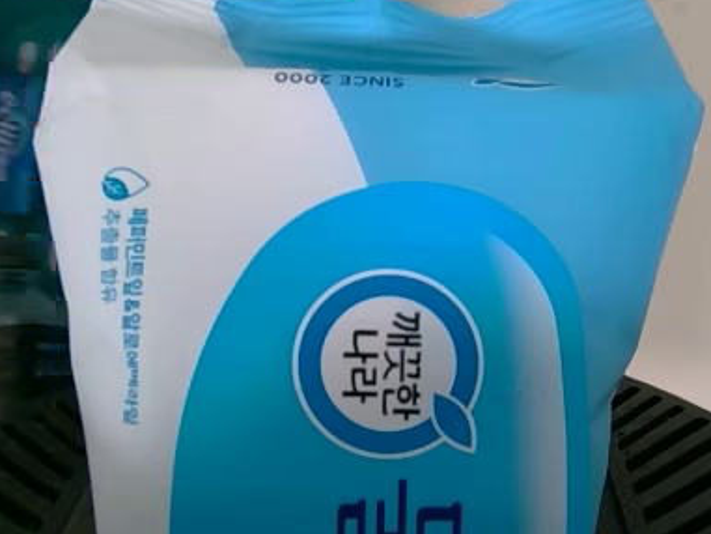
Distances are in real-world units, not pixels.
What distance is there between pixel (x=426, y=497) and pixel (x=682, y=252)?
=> 21.0 cm
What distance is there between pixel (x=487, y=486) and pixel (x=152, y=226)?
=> 4.7 cm
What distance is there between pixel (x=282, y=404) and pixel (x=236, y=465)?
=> 0.9 cm
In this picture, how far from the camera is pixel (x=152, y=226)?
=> 8.1 cm
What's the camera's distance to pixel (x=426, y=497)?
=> 7.9 cm
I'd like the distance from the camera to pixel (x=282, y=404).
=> 8.0 cm
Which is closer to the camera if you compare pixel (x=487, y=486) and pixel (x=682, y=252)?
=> pixel (x=487, y=486)
